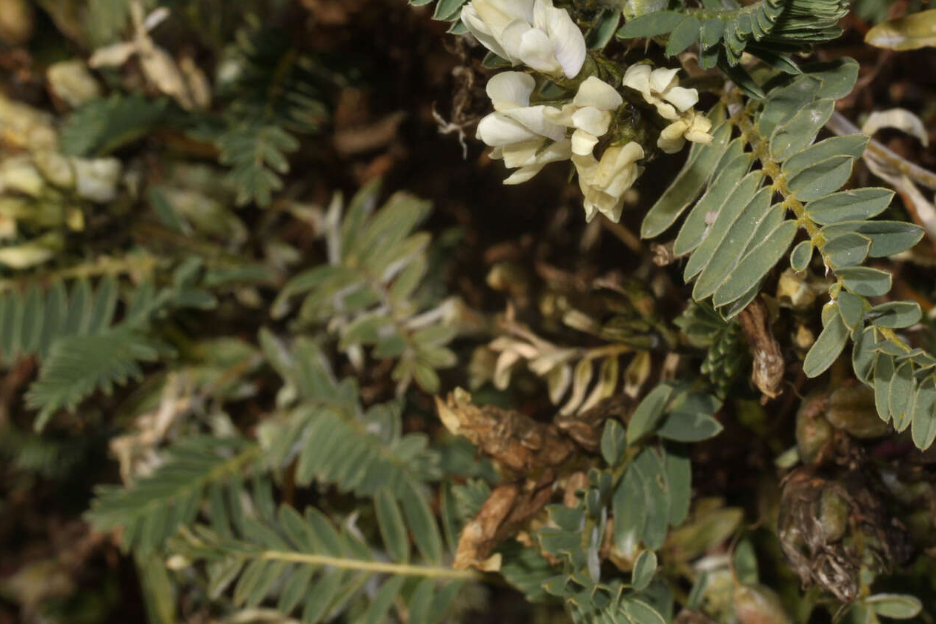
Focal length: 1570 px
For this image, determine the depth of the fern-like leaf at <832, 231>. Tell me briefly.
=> About 18.4 cm.
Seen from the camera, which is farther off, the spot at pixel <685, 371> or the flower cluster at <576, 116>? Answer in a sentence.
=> The spot at pixel <685, 371> is more distant.
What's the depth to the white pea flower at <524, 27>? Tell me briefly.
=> About 18.3 cm from the camera.
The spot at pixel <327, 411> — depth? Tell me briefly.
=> 26.0 cm.
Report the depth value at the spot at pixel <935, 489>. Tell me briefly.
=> About 21.1 cm from the camera.
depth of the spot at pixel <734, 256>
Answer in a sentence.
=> I'd say 18.7 cm.
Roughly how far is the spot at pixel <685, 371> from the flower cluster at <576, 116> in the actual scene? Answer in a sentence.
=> It comes to 6.2 cm.
